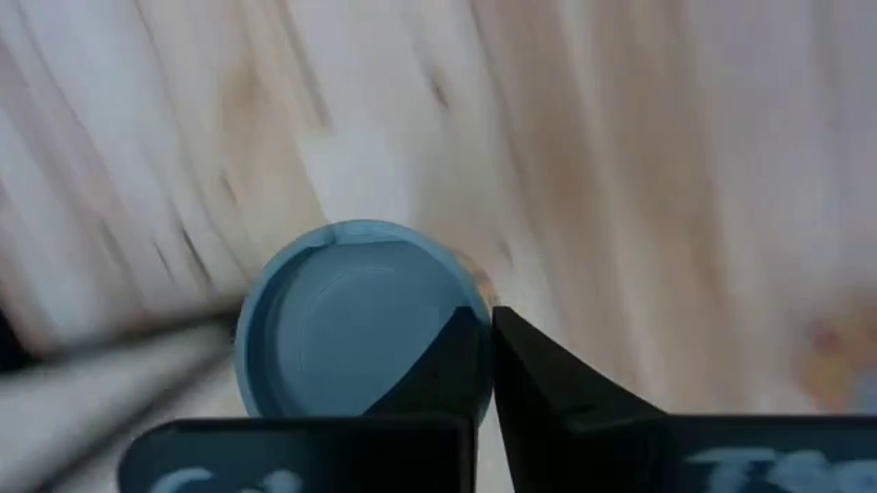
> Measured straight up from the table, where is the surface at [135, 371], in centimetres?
Approx. 5cm
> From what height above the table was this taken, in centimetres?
Approx. 21cm
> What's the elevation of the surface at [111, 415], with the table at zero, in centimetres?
Approx. 5cm
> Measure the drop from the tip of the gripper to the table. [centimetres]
Approx. 11cm
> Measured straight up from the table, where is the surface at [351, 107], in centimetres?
Approx. 0cm
